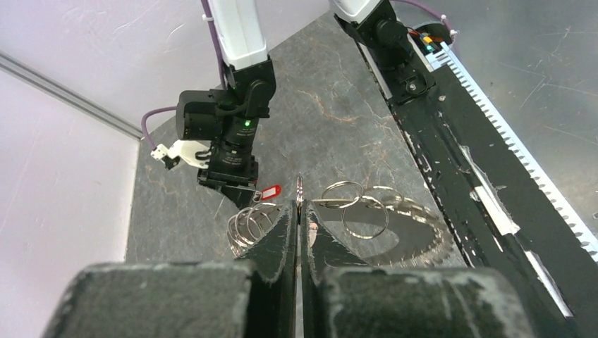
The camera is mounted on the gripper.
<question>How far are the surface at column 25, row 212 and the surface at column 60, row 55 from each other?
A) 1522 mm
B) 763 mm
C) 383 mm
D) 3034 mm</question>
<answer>C</answer>
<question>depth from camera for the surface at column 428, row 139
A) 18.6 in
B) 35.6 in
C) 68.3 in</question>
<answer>A</answer>
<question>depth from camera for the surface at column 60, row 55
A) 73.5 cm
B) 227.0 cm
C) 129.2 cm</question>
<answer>A</answer>
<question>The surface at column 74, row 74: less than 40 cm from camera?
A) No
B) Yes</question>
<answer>A</answer>
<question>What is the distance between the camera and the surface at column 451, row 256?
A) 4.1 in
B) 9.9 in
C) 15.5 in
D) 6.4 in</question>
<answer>C</answer>
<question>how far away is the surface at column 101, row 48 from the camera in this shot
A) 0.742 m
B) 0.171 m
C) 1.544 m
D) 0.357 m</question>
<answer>A</answer>
